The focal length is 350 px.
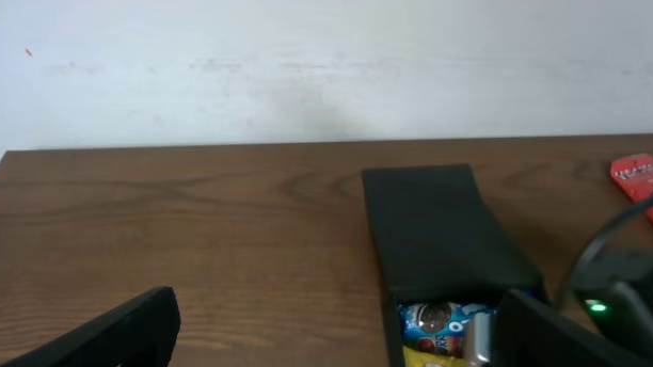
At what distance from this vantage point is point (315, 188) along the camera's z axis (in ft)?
1.99

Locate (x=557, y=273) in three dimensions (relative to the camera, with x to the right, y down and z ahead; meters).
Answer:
(0.353, 0.138, 0.516)

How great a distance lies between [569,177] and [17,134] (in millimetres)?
1039

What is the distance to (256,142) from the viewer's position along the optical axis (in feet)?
2.23

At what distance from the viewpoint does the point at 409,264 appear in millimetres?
460

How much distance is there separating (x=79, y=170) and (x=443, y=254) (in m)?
0.64

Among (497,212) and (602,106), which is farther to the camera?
(602,106)

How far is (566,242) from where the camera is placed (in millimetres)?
544

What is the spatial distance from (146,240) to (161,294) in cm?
52.6

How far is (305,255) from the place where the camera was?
0.54 m

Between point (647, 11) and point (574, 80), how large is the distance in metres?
0.13

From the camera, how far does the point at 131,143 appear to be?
0.69 meters

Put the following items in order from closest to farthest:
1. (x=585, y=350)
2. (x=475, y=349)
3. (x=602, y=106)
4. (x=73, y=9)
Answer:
(x=585, y=350) → (x=475, y=349) → (x=73, y=9) → (x=602, y=106)

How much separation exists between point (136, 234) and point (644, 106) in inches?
37.08

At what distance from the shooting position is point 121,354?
7.3cm

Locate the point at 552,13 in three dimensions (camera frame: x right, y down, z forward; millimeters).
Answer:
(343, -258, 513)

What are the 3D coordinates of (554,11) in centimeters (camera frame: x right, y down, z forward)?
(34.4, -26.0, 51.0)

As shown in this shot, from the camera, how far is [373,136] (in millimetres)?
684

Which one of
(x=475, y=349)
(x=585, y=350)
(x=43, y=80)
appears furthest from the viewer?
(x=43, y=80)

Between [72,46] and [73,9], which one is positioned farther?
[72,46]

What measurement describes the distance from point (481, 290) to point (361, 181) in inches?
10.43

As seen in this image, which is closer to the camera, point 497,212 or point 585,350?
point 585,350

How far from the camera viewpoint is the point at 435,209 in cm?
56.0
